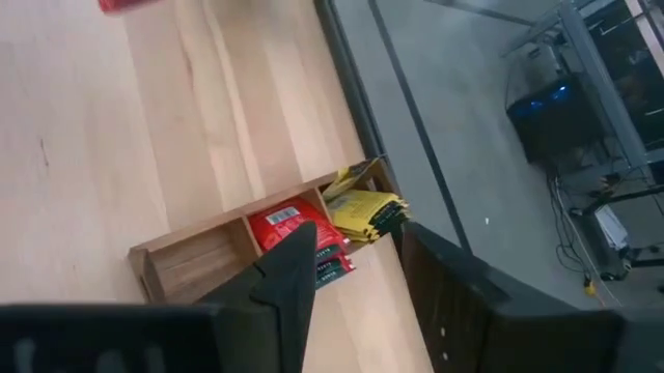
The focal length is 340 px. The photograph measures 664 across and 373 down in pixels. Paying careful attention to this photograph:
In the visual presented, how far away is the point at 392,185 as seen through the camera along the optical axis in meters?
0.35

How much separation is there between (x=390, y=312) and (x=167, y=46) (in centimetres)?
36.8

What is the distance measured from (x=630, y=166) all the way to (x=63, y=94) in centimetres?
286.0

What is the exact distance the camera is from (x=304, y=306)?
0.09m

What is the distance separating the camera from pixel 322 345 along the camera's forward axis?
1.074 ft

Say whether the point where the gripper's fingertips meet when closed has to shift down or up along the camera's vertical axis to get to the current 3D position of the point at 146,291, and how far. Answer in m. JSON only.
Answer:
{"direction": "down", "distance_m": 0.062}

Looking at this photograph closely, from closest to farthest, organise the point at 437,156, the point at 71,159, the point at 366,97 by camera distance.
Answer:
the point at 71,159 < the point at 366,97 < the point at 437,156

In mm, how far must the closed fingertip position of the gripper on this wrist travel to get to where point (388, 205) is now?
226

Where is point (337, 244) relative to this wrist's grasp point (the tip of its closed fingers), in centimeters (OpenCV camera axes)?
(-0.5, 3.4, 18.8)

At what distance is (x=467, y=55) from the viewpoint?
2.43m

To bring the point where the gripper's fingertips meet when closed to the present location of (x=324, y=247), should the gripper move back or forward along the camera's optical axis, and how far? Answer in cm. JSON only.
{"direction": "forward", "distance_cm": 18.0}

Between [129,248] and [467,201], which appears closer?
[129,248]

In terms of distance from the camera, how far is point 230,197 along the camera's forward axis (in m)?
0.32

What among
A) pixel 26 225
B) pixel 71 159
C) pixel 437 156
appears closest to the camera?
pixel 26 225

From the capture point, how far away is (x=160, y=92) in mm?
316

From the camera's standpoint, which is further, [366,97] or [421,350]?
[366,97]

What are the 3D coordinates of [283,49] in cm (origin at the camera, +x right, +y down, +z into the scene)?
(-5.9, -16.5, 41.2)

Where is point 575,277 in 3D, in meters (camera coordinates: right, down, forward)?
(1.654, 0.633, 2.269)

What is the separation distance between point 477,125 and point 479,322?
237.9 cm

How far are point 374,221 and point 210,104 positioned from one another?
0.20m

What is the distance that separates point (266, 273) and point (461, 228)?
188.5cm

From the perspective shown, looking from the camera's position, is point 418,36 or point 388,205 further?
point 418,36

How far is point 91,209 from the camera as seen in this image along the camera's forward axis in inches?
10.23

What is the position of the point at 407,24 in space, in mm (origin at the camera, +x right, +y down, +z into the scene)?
(479, -1018, 2138)

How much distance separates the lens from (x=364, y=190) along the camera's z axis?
1.242 feet

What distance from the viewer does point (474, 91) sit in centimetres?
233.2

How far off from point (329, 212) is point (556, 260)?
244.4 centimetres
